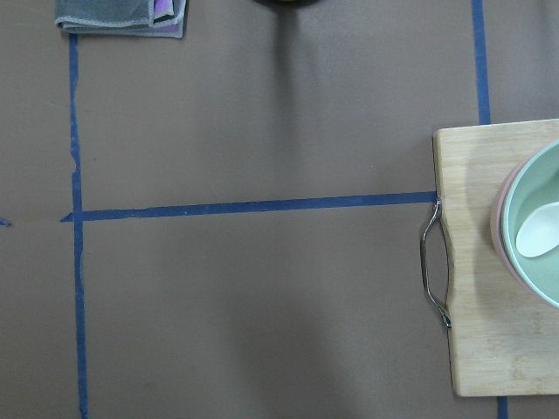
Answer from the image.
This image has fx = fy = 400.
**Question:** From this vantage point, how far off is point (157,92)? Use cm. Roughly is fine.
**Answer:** 41cm

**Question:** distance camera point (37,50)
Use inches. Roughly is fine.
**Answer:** 17in

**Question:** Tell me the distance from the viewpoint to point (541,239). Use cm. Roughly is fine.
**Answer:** 32cm

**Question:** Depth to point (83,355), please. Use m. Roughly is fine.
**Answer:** 0.41m

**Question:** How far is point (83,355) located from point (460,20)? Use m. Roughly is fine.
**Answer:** 0.49m

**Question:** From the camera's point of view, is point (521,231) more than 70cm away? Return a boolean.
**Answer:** false

